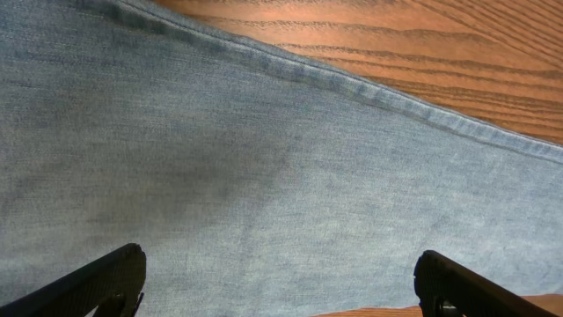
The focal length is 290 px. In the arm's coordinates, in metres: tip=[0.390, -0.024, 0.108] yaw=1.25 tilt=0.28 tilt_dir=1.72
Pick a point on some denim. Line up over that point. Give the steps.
Denim: at (198, 145)
Going straight down, the gripper lands at: (239, 154)
Gap right in the image ≈ -0.028 m
Gap up in the image ≈ 0.009 m
Image right, in the arm's axes = (cos(yaw), sin(yaw)) = (cos(1.25), sin(1.25)) = (0.315, 0.949)
Image up, in the arm's axes = (-sin(yaw), cos(yaw)) = (-0.949, 0.315)
Move = gap right × image right + gap up × image up = -0.028 × (0.315, 0.949) + 0.009 × (-0.949, 0.315) = (-0.017, -0.024) m
Goal = tip + move = (0.390, -0.024) + (-0.017, -0.024) = (0.373, -0.048) m
Distance to move = √((-0.017)² + (-0.024)²) = 0.029 m
Lined up to begin with (within 0.02 m)? 0.029 ≥ 0.02, so no
